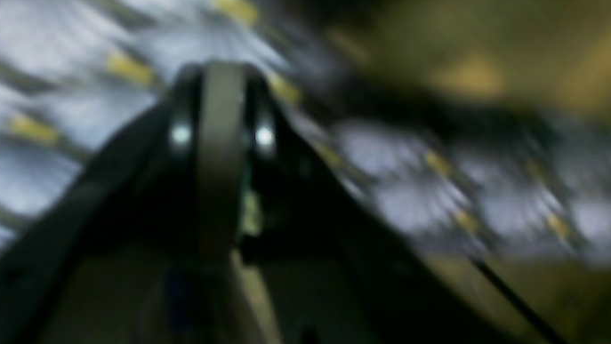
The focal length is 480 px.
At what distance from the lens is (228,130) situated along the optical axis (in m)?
0.094

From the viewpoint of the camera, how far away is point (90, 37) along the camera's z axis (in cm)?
9.4

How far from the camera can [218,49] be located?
0.107m

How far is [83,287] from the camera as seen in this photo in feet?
0.211

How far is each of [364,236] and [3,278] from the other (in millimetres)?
49

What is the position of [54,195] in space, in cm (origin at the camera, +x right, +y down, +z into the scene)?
(-6.2, 0.6, 11.2)

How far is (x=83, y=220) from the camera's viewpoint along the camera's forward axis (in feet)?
0.225

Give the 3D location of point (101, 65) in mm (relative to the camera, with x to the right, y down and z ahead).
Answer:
(-45, -23, 99)

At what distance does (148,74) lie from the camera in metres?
0.104

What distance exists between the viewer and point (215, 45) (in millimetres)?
106

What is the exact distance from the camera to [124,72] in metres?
0.102

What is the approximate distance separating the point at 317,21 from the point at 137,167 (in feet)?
0.184

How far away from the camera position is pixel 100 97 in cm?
10.3

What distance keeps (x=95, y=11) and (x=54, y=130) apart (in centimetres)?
3.0

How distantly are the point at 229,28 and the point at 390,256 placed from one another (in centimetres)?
6.2

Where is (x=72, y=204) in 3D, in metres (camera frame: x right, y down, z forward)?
(-0.036, 0.005, 0.071)
